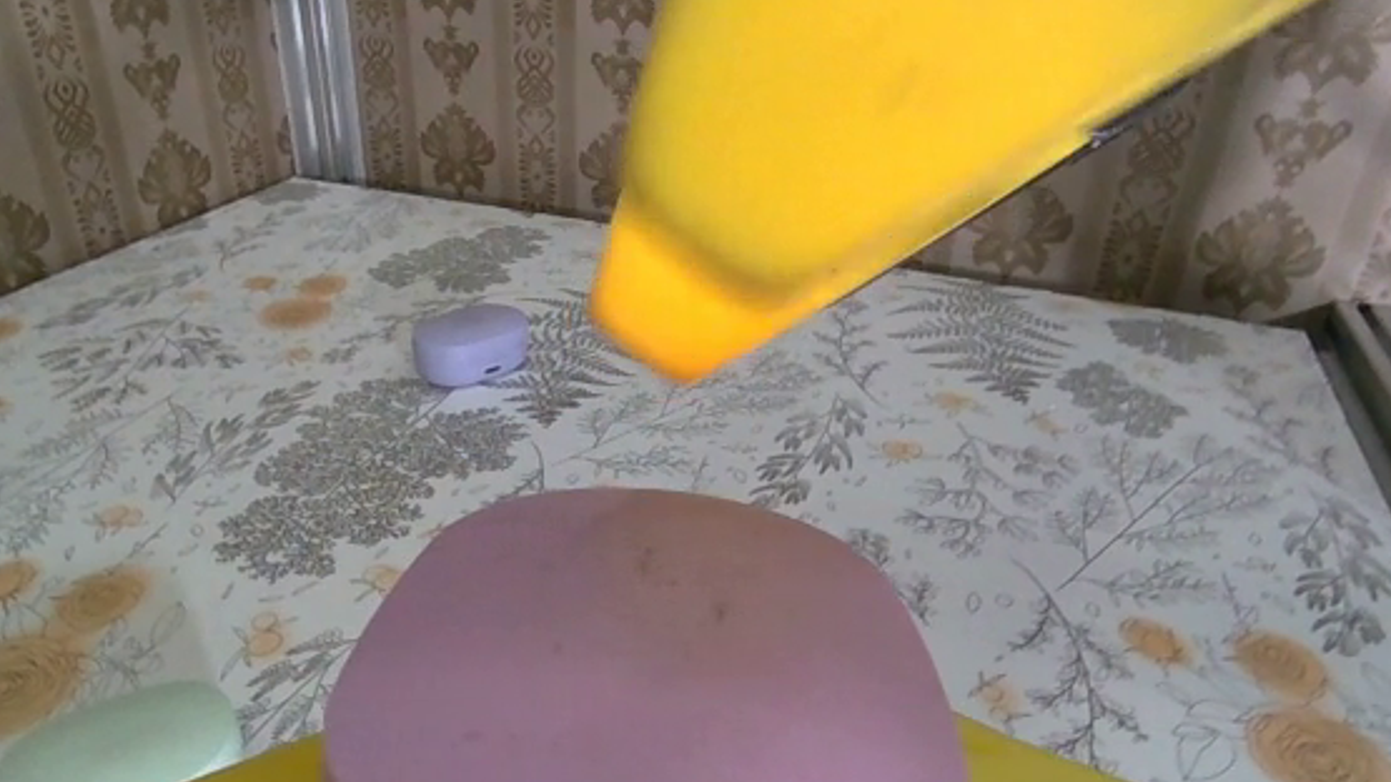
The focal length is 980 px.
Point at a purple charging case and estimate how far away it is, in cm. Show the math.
Location: (642, 735)
Endpoints: (327, 744), (958, 744)
Apparent size = 958 - 327 = 631 px
Actual size ≈ 3.7 cm
Depth = focal length · actual size / apparent size = 980 · 3.7 / 631 = 5.7 cm
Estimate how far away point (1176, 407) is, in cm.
46.9
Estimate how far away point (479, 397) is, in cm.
46.9
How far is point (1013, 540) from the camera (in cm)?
37.6
